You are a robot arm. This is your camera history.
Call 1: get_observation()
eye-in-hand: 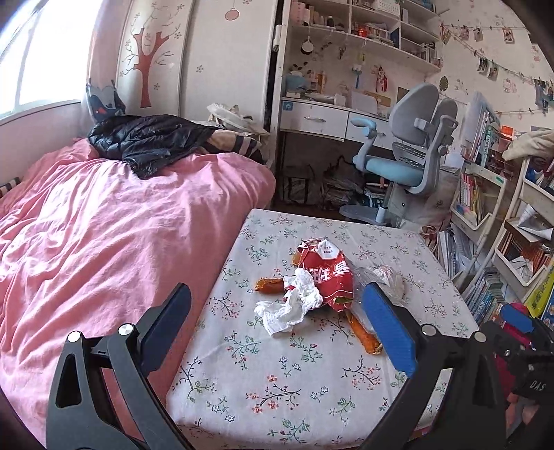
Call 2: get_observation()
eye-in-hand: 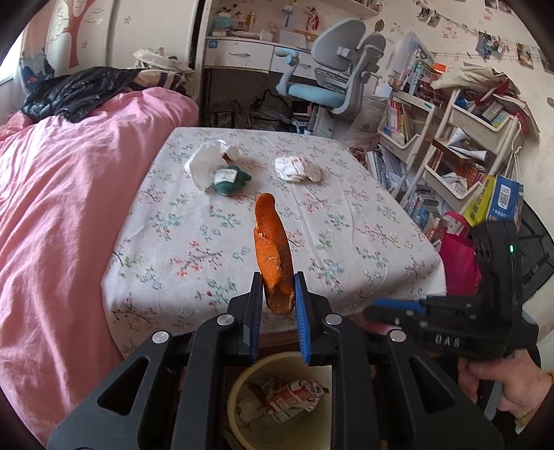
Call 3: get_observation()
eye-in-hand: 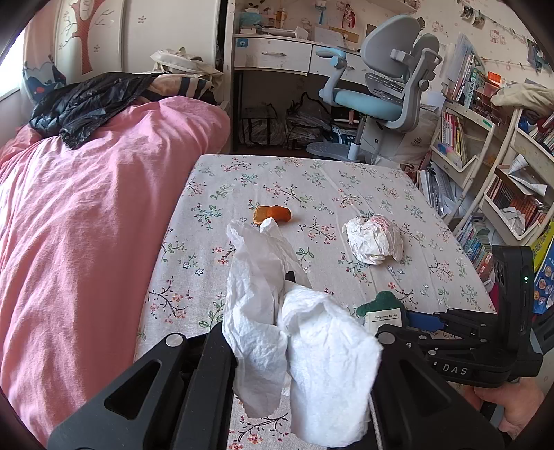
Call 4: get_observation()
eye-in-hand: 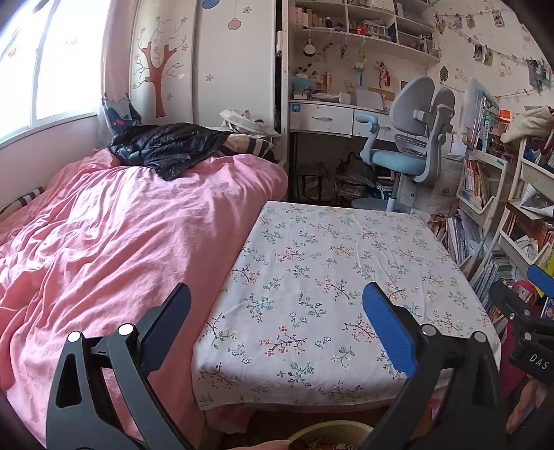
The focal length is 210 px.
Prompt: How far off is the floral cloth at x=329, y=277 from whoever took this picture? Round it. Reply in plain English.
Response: It's about 0.37 m away.

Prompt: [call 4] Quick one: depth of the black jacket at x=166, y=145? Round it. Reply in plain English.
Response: I'd estimate 0.83 m.

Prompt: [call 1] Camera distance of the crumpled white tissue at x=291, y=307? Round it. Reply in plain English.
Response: Its depth is about 0.27 m.

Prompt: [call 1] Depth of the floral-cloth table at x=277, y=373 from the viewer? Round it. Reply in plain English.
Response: That's 0.21 m.

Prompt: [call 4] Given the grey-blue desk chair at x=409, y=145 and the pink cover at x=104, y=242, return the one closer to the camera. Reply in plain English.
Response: The pink cover is the nearer one.

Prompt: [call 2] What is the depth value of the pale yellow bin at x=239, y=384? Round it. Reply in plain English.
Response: 0.26 m.

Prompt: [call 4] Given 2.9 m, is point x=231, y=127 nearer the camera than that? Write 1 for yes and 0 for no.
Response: 1

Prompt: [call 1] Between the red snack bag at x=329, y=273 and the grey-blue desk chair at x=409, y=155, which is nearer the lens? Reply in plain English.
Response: the red snack bag

